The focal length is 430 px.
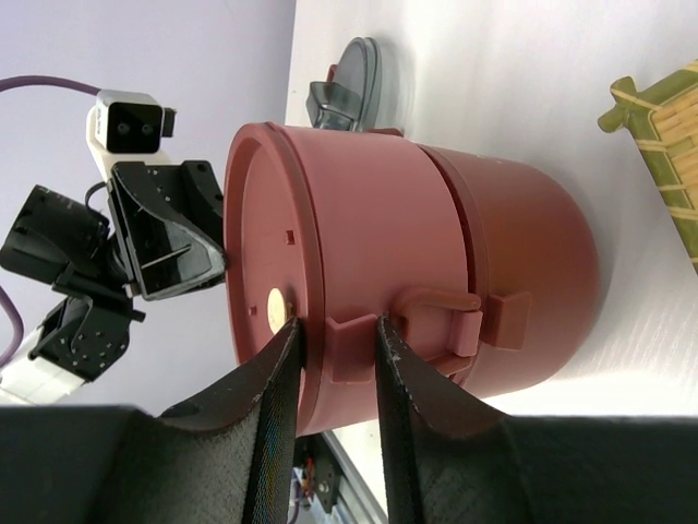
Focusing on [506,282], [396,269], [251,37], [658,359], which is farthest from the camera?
[251,37]

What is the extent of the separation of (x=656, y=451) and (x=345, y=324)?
0.108 meters

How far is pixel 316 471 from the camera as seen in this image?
0.556 m

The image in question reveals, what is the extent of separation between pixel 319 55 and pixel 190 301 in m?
0.478

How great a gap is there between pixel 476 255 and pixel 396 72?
29.1 centimetres

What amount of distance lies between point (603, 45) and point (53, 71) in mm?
674

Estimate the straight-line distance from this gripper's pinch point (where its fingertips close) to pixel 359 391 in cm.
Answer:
2.8

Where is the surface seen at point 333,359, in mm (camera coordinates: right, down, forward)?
(-5, 30, 138)

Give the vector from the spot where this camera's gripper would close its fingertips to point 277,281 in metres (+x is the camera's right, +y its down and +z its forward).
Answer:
(-0.029, -0.013, 0.050)

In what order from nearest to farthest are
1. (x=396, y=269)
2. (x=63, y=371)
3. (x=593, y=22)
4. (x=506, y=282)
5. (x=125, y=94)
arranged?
(x=396, y=269)
(x=506, y=282)
(x=593, y=22)
(x=125, y=94)
(x=63, y=371)

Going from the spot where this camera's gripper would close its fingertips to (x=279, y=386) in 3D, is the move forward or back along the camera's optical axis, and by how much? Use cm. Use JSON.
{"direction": "back", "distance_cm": 6.1}

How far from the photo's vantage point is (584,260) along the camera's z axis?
0.206 meters

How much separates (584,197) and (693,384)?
0.104 meters

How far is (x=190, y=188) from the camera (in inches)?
13.04

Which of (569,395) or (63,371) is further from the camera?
(63,371)

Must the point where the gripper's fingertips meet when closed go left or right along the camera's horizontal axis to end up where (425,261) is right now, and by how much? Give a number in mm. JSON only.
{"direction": "right", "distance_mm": 32}

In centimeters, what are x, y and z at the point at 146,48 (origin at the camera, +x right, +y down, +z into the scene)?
(-30.0, -32.2, 62.7)

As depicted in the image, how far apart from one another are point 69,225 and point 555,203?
35.9cm

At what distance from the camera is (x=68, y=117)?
611 millimetres

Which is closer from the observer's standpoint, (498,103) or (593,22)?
(593,22)

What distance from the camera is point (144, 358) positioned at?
2.542ft

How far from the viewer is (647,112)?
18.1 cm

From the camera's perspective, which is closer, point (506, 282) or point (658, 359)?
point (506, 282)

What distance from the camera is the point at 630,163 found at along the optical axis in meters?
0.210

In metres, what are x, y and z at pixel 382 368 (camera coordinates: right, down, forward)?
(0.009, 0.028, 0.119)

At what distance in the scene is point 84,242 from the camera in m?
0.355

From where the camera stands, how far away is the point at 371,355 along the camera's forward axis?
0.144m
